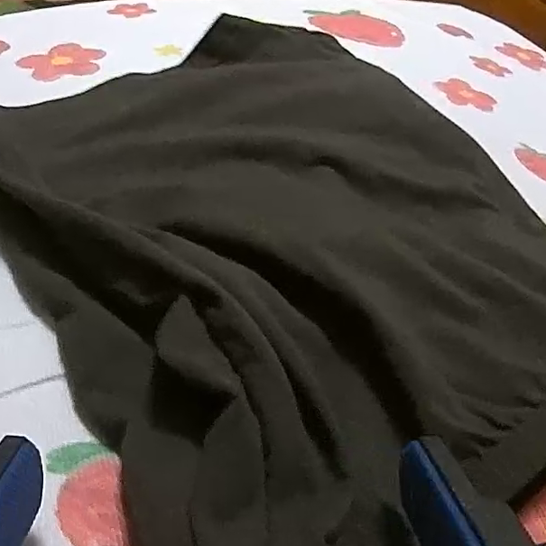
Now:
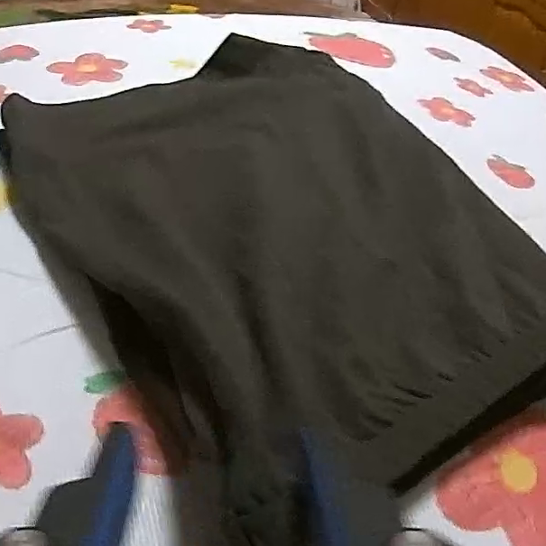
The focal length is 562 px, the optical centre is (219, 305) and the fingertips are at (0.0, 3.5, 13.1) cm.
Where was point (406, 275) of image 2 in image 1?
[442, 298]
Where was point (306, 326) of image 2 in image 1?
[323, 373]
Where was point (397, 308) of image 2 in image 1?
[435, 340]
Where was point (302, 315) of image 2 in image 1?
[318, 358]
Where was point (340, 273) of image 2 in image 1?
[364, 297]
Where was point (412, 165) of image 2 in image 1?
[437, 160]
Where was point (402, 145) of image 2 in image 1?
[423, 137]
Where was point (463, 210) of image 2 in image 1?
[499, 214]
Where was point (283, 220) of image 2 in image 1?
[291, 233]
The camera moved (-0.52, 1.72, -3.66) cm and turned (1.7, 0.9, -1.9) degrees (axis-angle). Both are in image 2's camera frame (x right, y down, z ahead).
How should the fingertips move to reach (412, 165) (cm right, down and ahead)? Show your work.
In image 1: (437, 160)
Lens distortion: significant, but it mostly cancels in the depth
Without the rotation = (437, 160) rotated by (-1.7, -0.9, 1.9) degrees = (430, 186)
Disparity in y = 186 - 165 = 21 px
Pixels from centre = 186 - 305 = -119 px
Depth = (focal length * move down - pixels from centre * move ahead) / disparity = (562 * 1.72 - (-119) * (-3.66)) / 21 = (966.64 - 435.54) / 21 = 531.1 / 21 = 25.3 cm
Right of the camera ≈ 9.3 cm
Down from the camera ≈ -6.7 cm
Offset = (right, down, depth) - fingertips = (9.3, -6.7, 25.3) - (0.0, 3.5, 13.1) = (9.3, -10.2, 12.2) cm
Would the fingertips close on that exact spot? no
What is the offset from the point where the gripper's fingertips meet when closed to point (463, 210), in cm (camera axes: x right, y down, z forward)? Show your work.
In image 1: (499, 214)
Lens distortion: significant, but it mostly cancels in the depth
Without the rotation = (499, 214) rotated by (-1.7, -0.9, 1.9) degrees = (489, 241)
Disparity in y = 241 - 210 = 31 px
Pixels from centre = 241 - 305 = -64 px
Depth = (focal length * move down - pixels from centre * move ahead) / disparity = (562 * 1.72 - (-64) * (-3.66)) / 31 = (966.64 - 234.24) / 31 = 732.4 / 31 = 23.6 cm
Right of the camera ≈ 11.1 cm
Down from the camera ≈ -4.3 cm
Offset = (right, down, depth) - fingertips = (11.1, -4.3, 23.6) - (0.0, 3.5, 13.1) = (11.1, -7.8, 10.5) cm
Would the fingertips close on that exact spot? no
